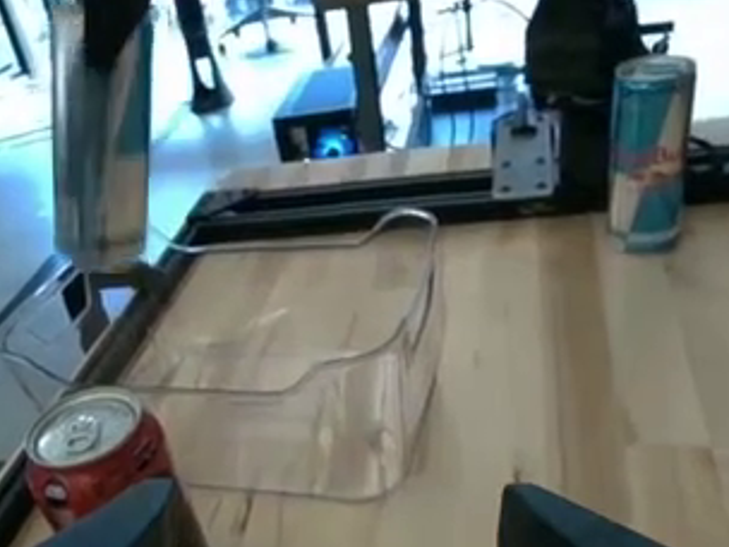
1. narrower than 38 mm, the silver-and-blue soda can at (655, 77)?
no
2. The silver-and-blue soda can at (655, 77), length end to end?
around 136 mm
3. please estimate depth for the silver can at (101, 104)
around 383 mm
